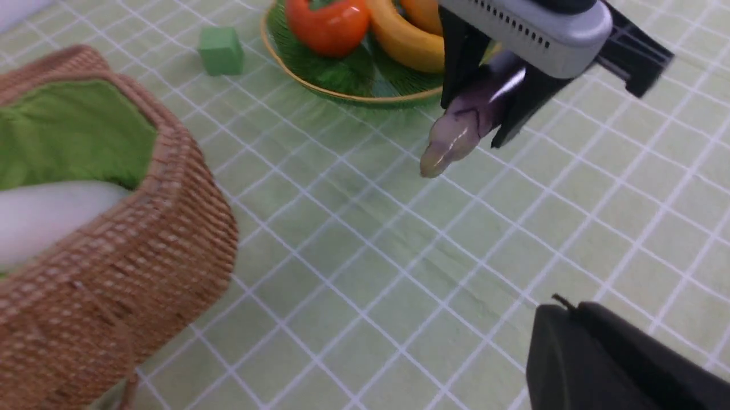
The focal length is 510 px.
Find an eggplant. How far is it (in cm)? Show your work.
Position in the image: (475, 113)
Edge pixels: (451, 102), (490, 131)
Size in the image = √((490 − 451)² + (131 − 102)²) = 49 px
Physical size ≈ 3.0 cm
Distance = focal length × physical size ÷ size in the image = 510 × 3.0 ÷ 49 = 31.2 cm
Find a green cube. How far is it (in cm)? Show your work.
Position in the image: (219, 44)
Edge pixels: (220, 27), (220, 74)
Size in the image = 74 − 27 = 47 px
Physical size ≈ 4.5 cm
Distance = focal length × physical size ÷ size in the image = 510 × 4.5 ÷ 47 = 48.8 cm
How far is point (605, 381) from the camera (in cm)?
8.1
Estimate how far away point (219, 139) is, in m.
0.470
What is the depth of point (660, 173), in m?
0.442
